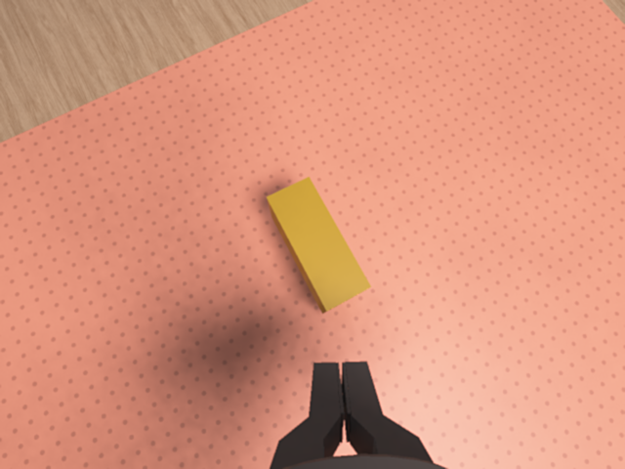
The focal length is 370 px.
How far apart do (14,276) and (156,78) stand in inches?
6.53

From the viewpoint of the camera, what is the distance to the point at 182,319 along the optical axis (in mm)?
234

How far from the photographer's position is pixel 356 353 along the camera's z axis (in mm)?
232

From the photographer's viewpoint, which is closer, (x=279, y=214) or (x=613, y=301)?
(x=279, y=214)

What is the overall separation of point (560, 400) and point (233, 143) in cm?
27.1

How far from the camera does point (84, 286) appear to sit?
0.778ft

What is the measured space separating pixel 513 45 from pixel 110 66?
1055 millimetres

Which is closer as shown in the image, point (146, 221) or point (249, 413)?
point (249, 413)

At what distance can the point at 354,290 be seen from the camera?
0.200 meters

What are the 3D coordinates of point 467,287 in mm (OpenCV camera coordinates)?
(102, 35, 244)

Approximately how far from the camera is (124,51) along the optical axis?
3.359ft

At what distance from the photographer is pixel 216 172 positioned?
259mm

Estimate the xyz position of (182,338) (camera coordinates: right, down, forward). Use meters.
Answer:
(-0.081, 0.065, 0.231)

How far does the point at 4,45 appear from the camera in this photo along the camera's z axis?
1.017 metres

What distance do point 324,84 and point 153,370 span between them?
0.752ft

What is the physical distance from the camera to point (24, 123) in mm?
962

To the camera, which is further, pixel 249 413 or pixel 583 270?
pixel 583 270

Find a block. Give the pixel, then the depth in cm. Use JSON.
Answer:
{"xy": [316, 244], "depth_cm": 20.6}
